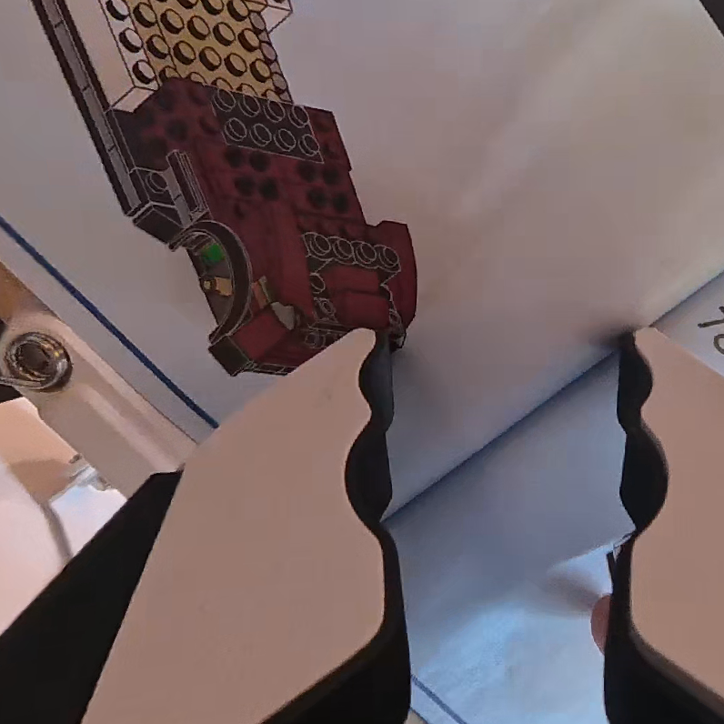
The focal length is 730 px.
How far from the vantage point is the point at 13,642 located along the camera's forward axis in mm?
79

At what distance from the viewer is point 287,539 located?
3.36 inches

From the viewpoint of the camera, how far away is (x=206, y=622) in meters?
0.077

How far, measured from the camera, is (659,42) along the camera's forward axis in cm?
11.7

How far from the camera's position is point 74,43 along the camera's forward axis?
133 mm

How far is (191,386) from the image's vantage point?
14.9 centimetres

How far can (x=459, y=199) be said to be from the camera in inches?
5.08

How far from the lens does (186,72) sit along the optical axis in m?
0.131
